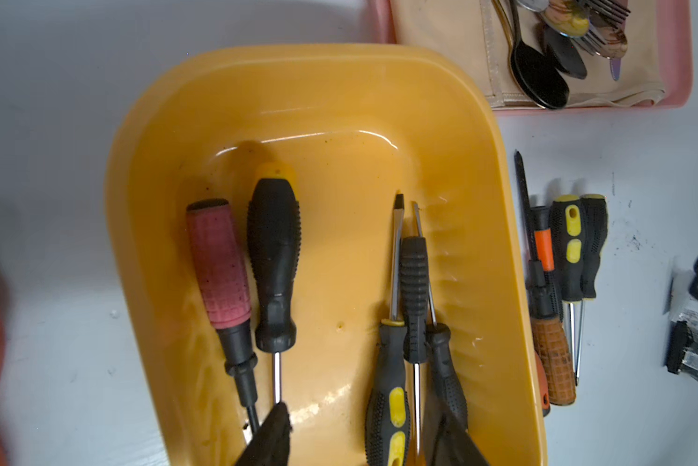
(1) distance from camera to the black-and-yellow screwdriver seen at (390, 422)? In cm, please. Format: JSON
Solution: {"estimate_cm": 17.6}
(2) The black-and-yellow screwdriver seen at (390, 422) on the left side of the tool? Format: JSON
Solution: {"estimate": false}
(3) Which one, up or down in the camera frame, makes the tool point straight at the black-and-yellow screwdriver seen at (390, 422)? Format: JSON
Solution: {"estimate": "down"}
